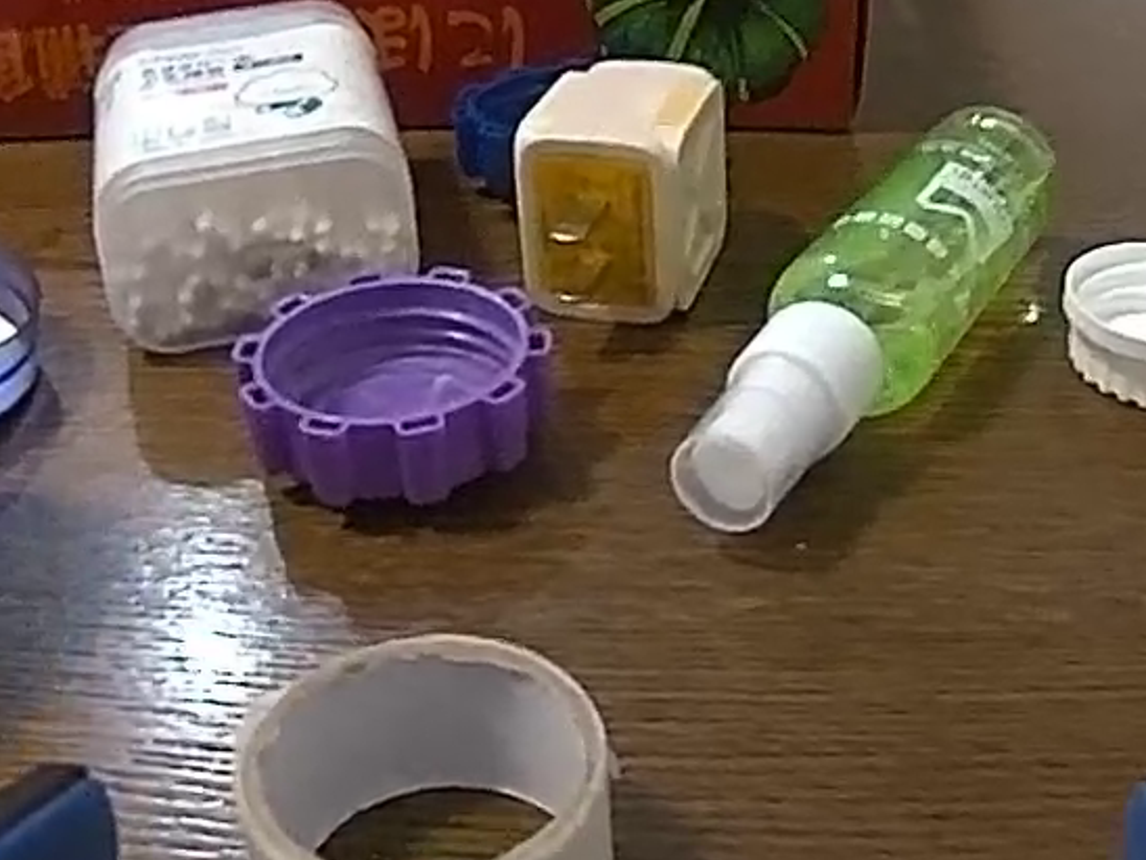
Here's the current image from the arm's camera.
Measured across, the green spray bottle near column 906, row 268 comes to 3.1 cm.
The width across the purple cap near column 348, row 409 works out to 5.1 cm.
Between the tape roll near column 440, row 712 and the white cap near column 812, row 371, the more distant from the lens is the white cap.
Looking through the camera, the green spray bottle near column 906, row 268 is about 26.9 cm away.
